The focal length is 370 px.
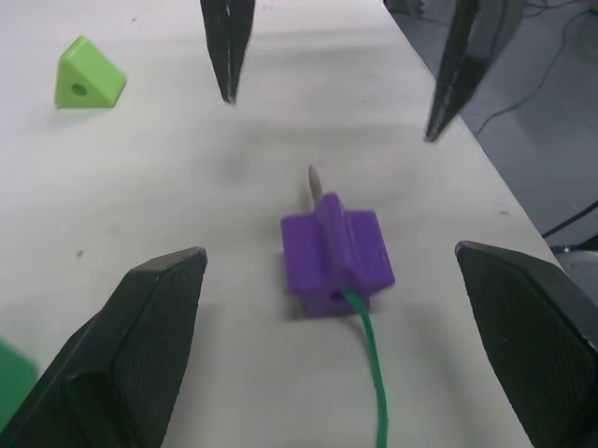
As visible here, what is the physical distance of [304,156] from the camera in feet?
0.581

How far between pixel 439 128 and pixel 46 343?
14.6 centimetres

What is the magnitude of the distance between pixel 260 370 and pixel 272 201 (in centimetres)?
7.1

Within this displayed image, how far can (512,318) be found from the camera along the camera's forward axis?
0.248 ft

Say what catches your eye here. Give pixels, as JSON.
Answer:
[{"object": "lace", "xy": [376, 365]}]

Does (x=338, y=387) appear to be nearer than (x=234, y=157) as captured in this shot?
Yes

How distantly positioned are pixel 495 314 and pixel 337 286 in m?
0.043

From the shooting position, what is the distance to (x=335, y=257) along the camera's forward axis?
10.8cm

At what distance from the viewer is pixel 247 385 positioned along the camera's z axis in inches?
4.29

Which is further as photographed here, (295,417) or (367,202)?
(367,202)

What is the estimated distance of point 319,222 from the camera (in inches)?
4.70

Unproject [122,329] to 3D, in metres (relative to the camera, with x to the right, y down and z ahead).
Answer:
(-0.030, 0.018, 0.061)

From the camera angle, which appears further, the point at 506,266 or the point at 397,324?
the point at 397,324

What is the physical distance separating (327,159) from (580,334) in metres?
0.131

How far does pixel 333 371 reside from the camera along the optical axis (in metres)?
0.112

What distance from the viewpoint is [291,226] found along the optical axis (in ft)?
0.399

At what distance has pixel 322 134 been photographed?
188 millimetres

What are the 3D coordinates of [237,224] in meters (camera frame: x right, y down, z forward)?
(-0.025, 0.001, 0.150)
